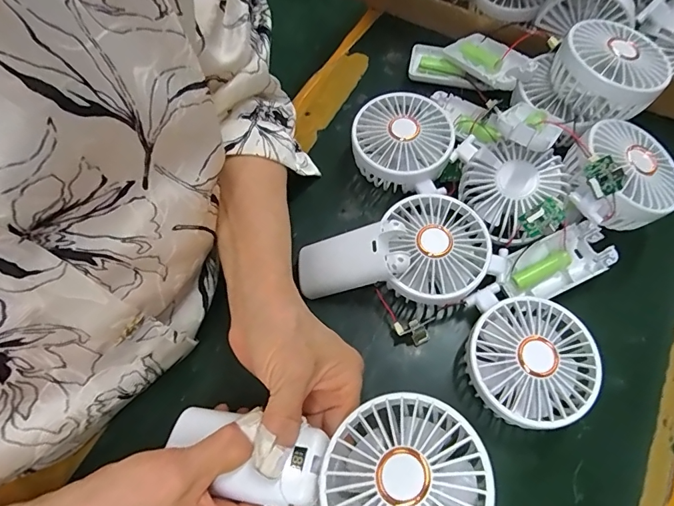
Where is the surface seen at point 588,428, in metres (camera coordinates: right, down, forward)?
(0.183, 0.127, 0.298)

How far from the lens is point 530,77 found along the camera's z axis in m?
0.376

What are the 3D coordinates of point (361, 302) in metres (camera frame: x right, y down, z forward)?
(0.020, 0.040, 0.346)

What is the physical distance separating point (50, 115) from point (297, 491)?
0.693ft

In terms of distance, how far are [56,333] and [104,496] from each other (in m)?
0.086

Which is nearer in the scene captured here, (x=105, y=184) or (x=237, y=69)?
(x=105, y=184)

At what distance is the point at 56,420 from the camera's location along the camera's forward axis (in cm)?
24.6

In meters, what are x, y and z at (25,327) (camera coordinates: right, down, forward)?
(-0.153, 0.037, 0.223)

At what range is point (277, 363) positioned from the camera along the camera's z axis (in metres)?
0.234

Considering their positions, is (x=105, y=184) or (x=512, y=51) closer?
(x=105, y=184)

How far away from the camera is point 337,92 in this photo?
440 millimetres

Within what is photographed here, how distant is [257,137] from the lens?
0.327 metres

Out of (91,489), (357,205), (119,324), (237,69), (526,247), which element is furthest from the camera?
(357,205)

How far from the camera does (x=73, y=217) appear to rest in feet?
0.719

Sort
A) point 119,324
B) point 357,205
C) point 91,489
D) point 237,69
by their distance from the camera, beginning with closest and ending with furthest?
point 91,489 → point 119,324 → point 237,69 → point 357,205

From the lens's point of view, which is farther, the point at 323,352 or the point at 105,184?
the point at 323,352

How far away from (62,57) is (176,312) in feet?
0.572

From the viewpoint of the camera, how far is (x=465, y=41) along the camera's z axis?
42.5cm

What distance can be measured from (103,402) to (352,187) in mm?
247

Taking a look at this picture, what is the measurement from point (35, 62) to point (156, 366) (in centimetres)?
18.7

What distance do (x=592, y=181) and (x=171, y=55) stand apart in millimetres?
277

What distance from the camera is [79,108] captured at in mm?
186

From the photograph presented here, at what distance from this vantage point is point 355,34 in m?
0.477
